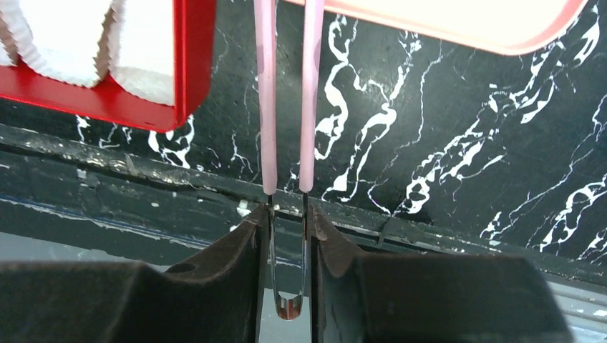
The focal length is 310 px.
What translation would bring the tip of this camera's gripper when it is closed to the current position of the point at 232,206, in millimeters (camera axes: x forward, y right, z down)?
(179, -67, 16)

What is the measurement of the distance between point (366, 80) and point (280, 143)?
0.09 m

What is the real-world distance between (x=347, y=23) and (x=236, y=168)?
0.16 meters

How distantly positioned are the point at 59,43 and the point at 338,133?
8.93 inches

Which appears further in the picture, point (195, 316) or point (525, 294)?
point (195, 316)

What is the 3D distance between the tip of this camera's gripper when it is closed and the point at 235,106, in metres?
0.14

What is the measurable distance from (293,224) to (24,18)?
27.4 centimetres

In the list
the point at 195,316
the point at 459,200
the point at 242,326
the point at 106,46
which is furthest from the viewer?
the point at 459,200

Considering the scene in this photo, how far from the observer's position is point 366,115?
26.0 cm

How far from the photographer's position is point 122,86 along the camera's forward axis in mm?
243

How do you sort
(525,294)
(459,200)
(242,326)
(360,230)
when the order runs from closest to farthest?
(525,294) < (242,326) < (459,200) < (360,230)

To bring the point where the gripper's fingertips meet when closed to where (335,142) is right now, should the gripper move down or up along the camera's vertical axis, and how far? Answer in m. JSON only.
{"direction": "up", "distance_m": 0.046}

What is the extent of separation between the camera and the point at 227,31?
9.01 inches

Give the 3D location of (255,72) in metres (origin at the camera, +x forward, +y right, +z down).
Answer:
(0.245, -0.039, -0.081)

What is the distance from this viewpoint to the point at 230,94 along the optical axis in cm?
25.6

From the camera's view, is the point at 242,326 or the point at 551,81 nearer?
the point at 242,326

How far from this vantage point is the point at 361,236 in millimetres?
339

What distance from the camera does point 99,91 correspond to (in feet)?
0.78

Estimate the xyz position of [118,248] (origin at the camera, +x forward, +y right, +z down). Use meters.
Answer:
(0.365, -0.220, 0.087)

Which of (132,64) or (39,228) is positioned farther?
(39,228)

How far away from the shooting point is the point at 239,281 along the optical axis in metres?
0.08

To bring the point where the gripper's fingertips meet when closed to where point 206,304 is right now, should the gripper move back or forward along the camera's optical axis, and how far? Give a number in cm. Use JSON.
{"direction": "back", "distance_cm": 9.6}

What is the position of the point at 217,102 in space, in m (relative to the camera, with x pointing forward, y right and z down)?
(0.260, -0.073, -0.061)

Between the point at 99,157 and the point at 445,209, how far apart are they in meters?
0.35

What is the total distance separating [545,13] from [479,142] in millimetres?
102

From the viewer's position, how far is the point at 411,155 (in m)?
0.28

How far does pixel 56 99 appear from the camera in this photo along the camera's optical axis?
8.20 inches
